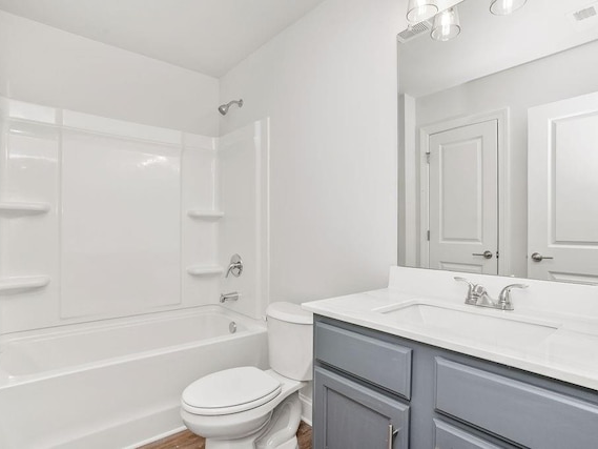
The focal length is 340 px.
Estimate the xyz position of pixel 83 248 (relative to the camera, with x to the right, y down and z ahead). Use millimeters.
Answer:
(-1479, 166, 2339)

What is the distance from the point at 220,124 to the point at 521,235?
8.36ft

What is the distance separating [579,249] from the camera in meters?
1.15

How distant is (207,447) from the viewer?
156 centimetres

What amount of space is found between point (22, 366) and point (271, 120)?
2.18 meters

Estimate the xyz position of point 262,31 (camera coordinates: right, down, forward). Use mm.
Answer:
(-251, -1311, 2325)

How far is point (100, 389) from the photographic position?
5.66 feet

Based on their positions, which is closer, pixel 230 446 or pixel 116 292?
pixel 230 446

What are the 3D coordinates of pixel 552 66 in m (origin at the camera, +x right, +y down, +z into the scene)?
(0.88, -0.55, 1.21)

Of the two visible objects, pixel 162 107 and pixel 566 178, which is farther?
pixel 162 107

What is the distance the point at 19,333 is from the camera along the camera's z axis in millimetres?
2110

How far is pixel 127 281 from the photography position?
2.51m

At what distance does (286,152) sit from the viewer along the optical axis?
228cm

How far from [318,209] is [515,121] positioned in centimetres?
107

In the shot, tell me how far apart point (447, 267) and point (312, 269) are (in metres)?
0.82

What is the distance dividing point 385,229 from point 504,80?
30.7 inches

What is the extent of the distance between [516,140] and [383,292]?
805 mm

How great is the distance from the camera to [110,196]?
2.46 m

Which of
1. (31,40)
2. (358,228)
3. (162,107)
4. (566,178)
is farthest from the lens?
(162,107)

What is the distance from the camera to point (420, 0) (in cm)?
147

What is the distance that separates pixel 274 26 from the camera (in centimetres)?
228

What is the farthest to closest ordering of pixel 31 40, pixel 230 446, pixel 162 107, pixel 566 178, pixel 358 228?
pixel 162 107
pixel 31 40
pixel 358 228
pixel 230 446
pixel 566 178

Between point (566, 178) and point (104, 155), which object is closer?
point (566, 178)
